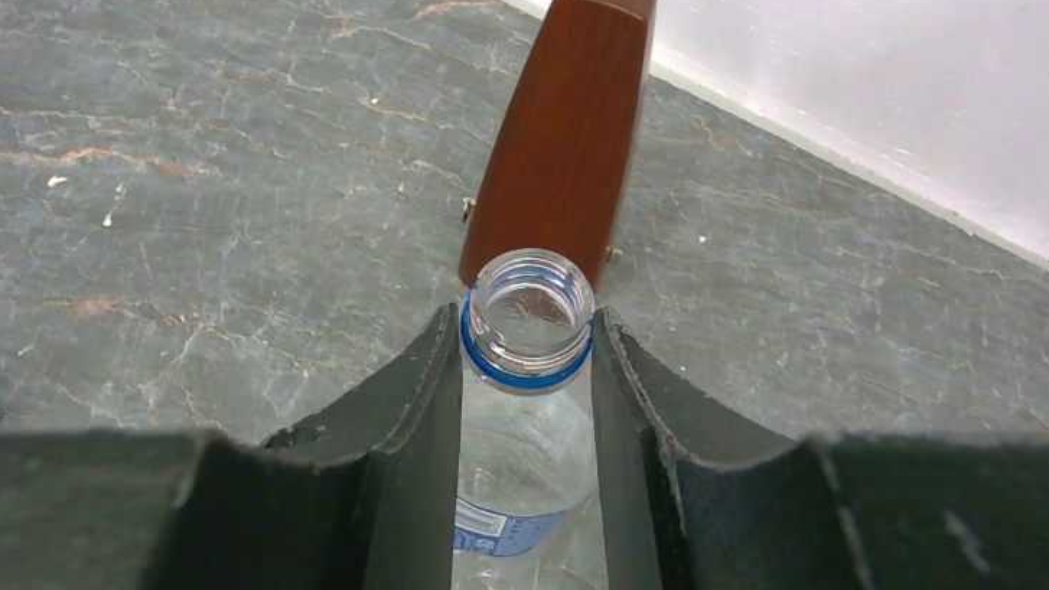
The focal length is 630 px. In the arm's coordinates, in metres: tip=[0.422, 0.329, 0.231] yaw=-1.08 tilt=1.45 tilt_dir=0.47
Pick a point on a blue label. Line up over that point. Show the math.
Blue label: pixel (499, 534)
Spot straight below the gripper: (529, 317)
Offset right in the image ≈ 0.003 m
Offset up in the image ≈ -0.036 m
Image right, in the arm's axes = (cos(yaw), sin(yaw)) = (cos(-1.08), sin(-1.08)) = (0.471, -0.882)
Image up, in the arm's axes = (-sin(yaw), cos(yaw)) = (0.882, 0.471)
Move = offset right × image right + offset up × image up = 0.003 × (0.471, -0.882) + (-0.036) × (0.882, 0.471) = (-0.030, -0.020) m
Goal = tip + move = (0.422, 0.329) + (-0.030, -0.020) = (0.392, 0.309) m
Distance to move = √((-0.030)² + (-0.020)²) = 0.036 m
Lined up already (within 0.02 m)? 0.036 ≥ 0.02, so no
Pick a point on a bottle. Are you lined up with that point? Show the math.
Bottle: pixel (528, 306)
Spot straight below the gripper: (529, 317)
Offset right in the image ≈ -0.001 m
Offset up in the image ≈ -0.005 m
Image right, in the arm's axes = (cos(yaw), sin(yaw)) = (cos(-1.08), sin(-1.08)) = (0.471, -0.882)
Image up, in the arm's axes = (-sin(yaw), cos(yaw)) = (0.882, 0.471)
Move = offset right × image right + offset up × image up = -0.001 × (0.471, -0.882) + (-0.005) × (0.882, 0.471) = (-0.005, -0.001) m
Goal = tip + move = (0.422, 0.329) + (-0.005, -0.001) = (0.417, 0.328) m
Distance to move = √((-0.005)² + (-0.001)²) = 0.005 m
Lined up (within 0.02 m)? 0.005 < 0.02, so yes
